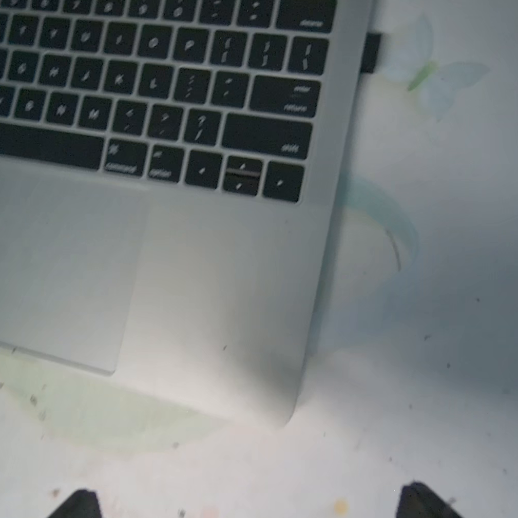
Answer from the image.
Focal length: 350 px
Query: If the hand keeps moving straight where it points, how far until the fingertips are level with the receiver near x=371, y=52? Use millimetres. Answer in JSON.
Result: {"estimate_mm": 130}
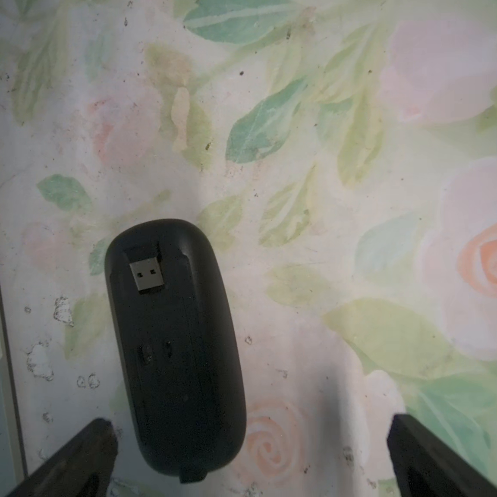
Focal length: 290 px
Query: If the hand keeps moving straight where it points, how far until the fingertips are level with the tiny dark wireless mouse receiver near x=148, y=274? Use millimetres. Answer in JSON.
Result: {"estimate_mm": 47}
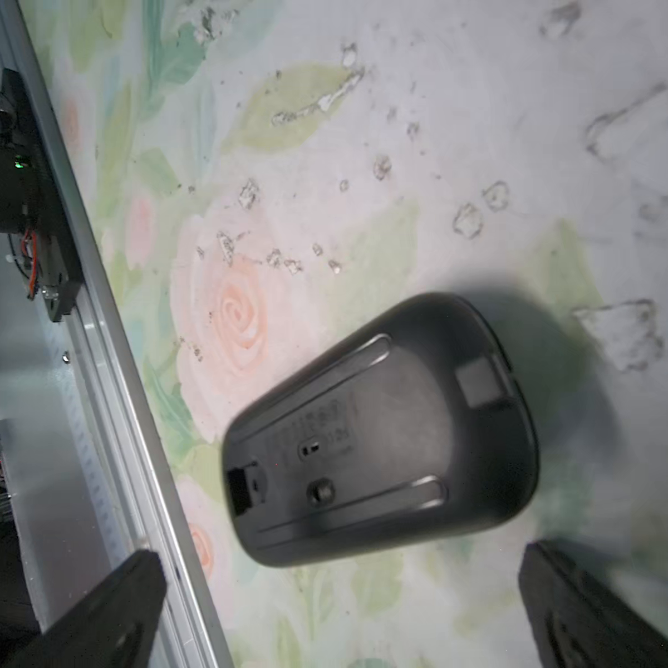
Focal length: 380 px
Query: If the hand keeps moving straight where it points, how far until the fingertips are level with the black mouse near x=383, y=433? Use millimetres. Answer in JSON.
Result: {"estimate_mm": 10}
